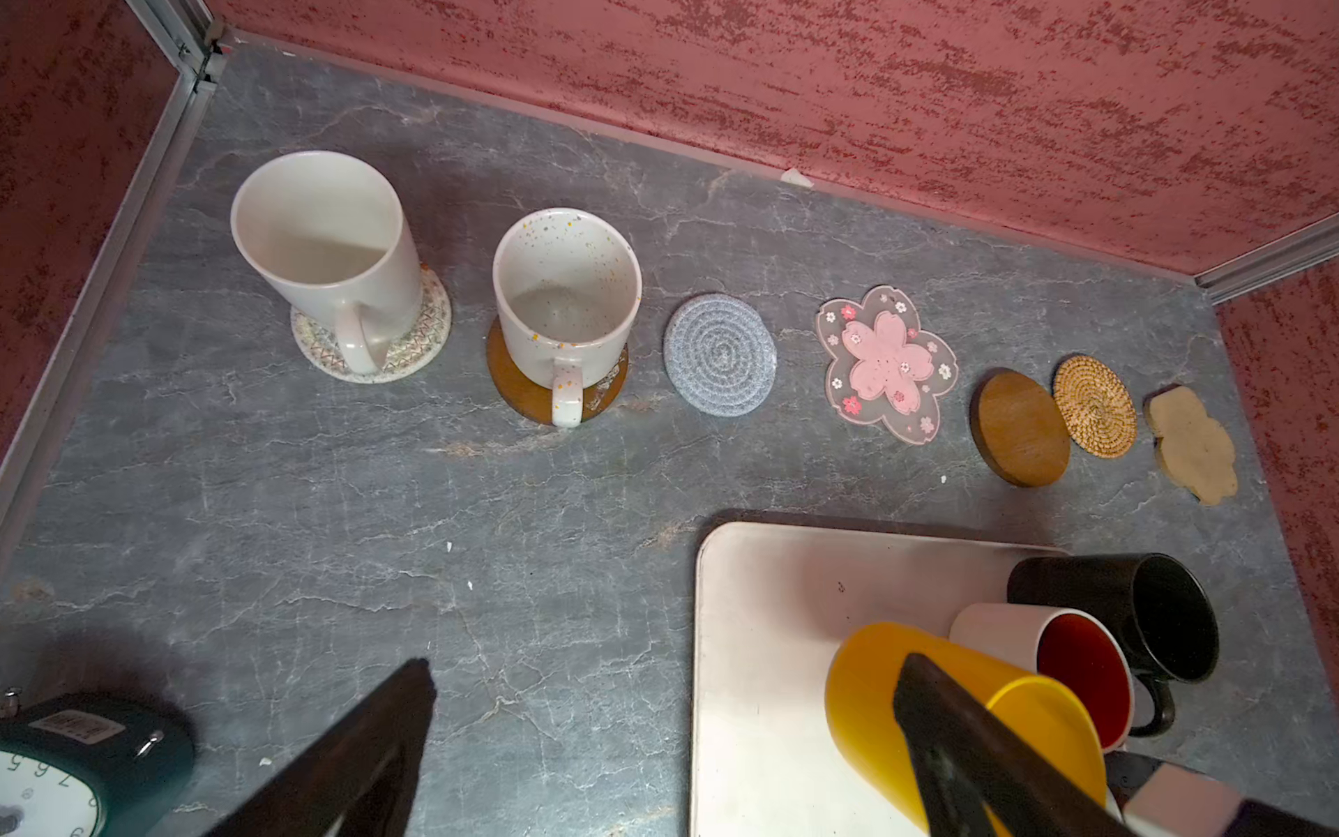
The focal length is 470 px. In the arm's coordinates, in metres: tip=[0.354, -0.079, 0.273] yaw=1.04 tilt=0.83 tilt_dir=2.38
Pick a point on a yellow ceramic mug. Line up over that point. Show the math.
Yellow ceramic mug: pixel (862, 713)
Spot straight below the gripper: (577, 614)
Error right in the image ≈ 0.137 m
Error up in the image ≈ -0.040 m
Image right, in the arm's axes = (cos(yaw), sin(yaw)) = (cos(1.04), sin(1.04)) = (0.506, 0.862)
Image up, in the arm's axes = (-sin(yaw), cos(yaw)) = (-0.862, 0.506)
Move = error right × image right + error up × image up = 0.137 × (0.506, 0.862) + (-0.040) × (-0.862, 0.506) = (0.104, 0.098) m
New position = tip + move = (0.354, -0.079) + (0.104, 0.098) = (0.458, 0.019) m
Length of the move = √(0.104² + 0.098²) = 0.143 m
Lined up already (within 0.02 m)? 0.143 ≥ 0.02, so no
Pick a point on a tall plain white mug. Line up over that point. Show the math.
Tall plain white mug: pixel (323, 236)
Spot straight below the gripper: (577, 614)
Error right in the image ≈ -0.181 m
Error up in the image ≈ 0.221 m
Image right, in the arm's axes = (cos(yaw), sin(yaw)) = (cos(1.04), sin(1.04)) = (0.506, 0.862)
Image up, in the arm's axes = (-sin(yaw), cos(yaw)) = (-0.862, 0.506)
Move = error right × image right + error up × image up = -0.181 × (0.506, 0.862) + 0.221 × (-0.862, 0.506) = (-0.282, -0.044) m
New position = tip + move = (0.354, -0.079) + (-0.282, -0.044) = (0.072, -0.123) m
Length of the move = √((-0.282)² + (-0.044)²) = 0.285 m
Lined up already (within 0.02 m)? 0.285 ≥ 0.02, so no
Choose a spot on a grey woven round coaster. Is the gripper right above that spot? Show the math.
Grey woven round coaster: pixel (718, 341)
Spot straight below the gripper: (577, 614)
Error right in the image ≈ 0.111 m
Error up in the image ≈ 0.210 m
Image right, in the arm's axes = (cos(yaw), sin(yaw)) = (cos(1.04), sin(1.04)) = (0.506, 0.862)
Image up, in the arm's axes = (-sin(yaw), cos(yaw)) = (-0.862, 0.506)
Move = error right × image right + error up × image up = 0.111 × (0.506, 0.862) + 0.210 × (-0.862, 0.506) = (-0.125, 0.202) m
New position = tip + move = (0.354, -0.079) + (-0.125, 0.202) = (0.229, 0.123) m
Length of the move = √((-0.125)² + 0.202²) = 0.238 m
Lined up (within 0.02 m)? 0.238 ≥ 0.02, so no
